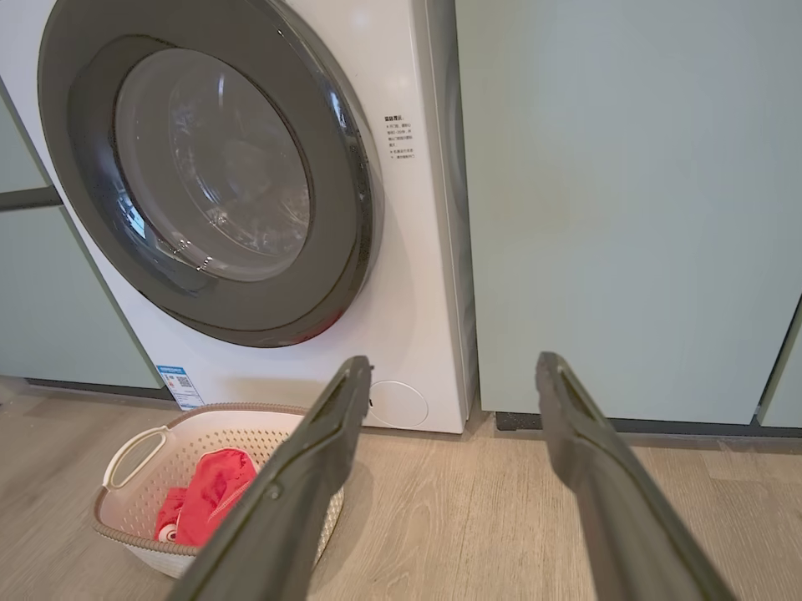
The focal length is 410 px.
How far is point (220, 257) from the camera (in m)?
0.63
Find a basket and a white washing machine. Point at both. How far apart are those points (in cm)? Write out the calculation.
Basket: pixel (151, 466), depth ≈ 58.1 cm
White washing machine: pixel (244, 122), depth ≈ 50.8 cm
Difference in the image plane ≈ 49.9 cm
Depth difference = 58.1 - 50.8 = 7.3 cm
Total distance = √(difference in the image plane² + depth difference²) = √(49.9² + 7.3²) = 50.4 cm
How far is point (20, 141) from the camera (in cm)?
57.0
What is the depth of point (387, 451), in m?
0.72
